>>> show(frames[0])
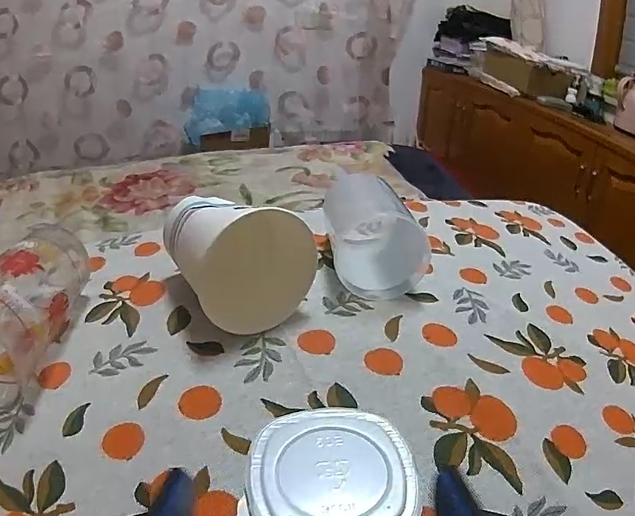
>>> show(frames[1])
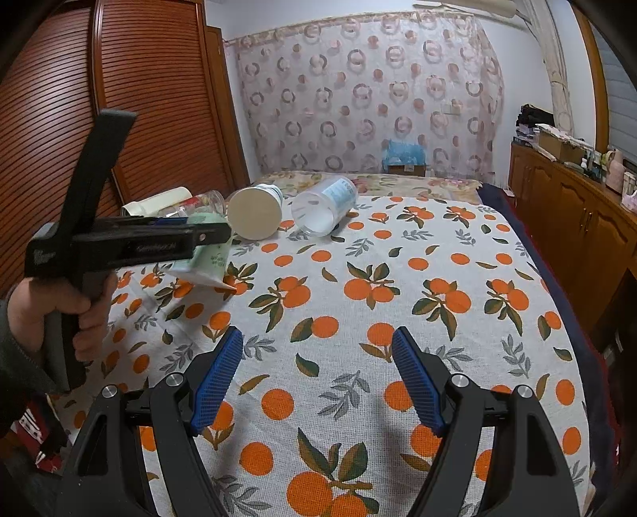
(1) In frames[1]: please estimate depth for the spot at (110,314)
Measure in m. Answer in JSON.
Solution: {"value_m": 0.23}
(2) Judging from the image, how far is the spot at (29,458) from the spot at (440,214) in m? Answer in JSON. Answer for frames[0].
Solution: {"value_m": 0.36}
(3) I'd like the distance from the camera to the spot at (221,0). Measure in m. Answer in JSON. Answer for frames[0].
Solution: {"value_m": 1.76}
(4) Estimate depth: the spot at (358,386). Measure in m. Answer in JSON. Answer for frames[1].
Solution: {"value_m": 0.14}
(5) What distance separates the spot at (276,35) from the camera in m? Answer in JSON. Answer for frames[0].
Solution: {"value_m": 1.91}
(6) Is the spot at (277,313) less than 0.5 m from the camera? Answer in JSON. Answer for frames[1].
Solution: {"value": true}
